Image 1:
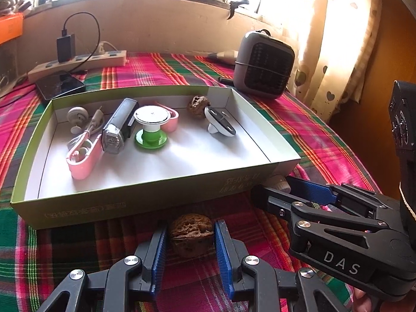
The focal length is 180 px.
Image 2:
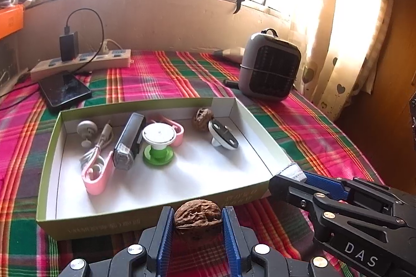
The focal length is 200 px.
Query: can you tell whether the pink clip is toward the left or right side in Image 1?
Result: left
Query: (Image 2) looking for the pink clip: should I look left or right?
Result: left
